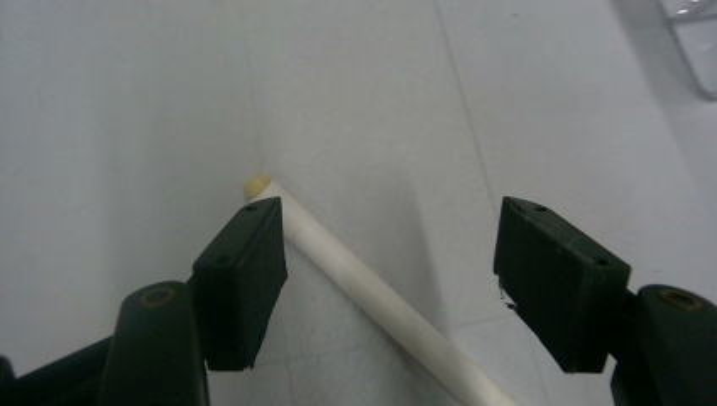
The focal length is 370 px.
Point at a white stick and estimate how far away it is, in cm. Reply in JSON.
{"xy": [437, 352], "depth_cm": 13.1}
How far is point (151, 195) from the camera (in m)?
0.149
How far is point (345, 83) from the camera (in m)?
0.164
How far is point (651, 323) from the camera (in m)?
0.060
